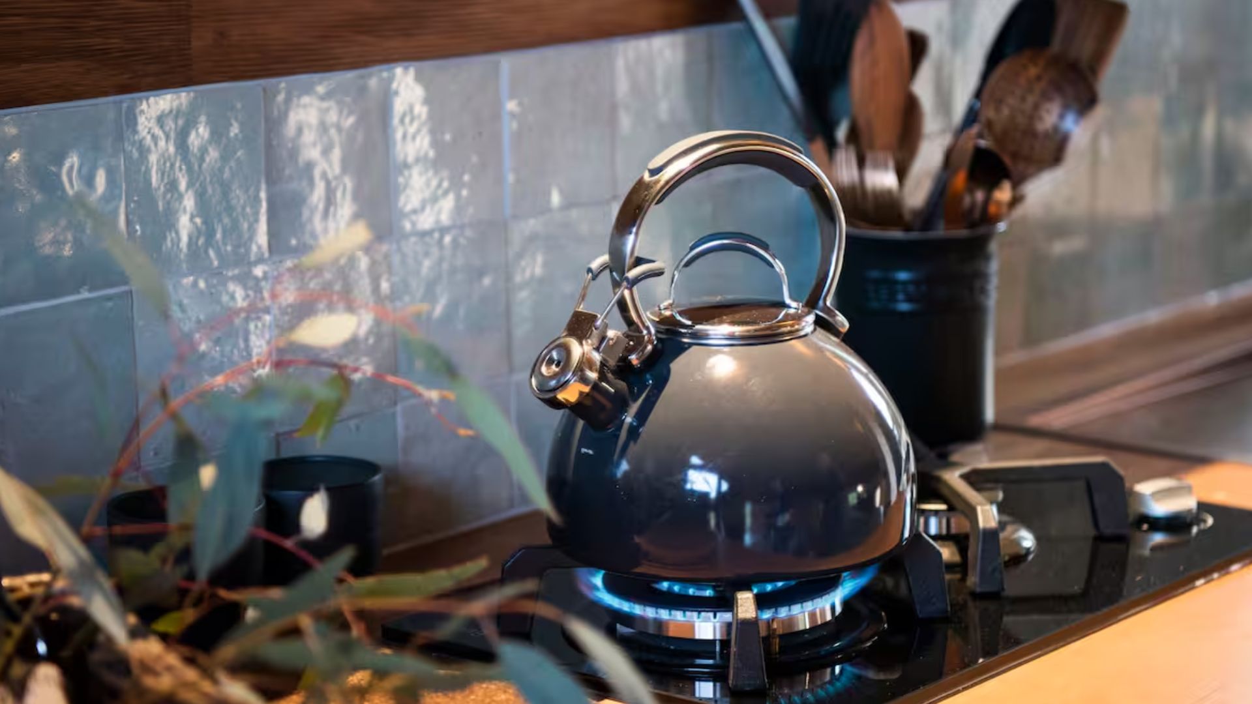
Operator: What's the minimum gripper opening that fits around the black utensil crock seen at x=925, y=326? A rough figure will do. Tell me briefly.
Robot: roughly 0.1 m
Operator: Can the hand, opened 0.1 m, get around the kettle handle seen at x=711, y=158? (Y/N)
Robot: N
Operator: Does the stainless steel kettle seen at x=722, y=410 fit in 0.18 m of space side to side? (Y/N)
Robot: N
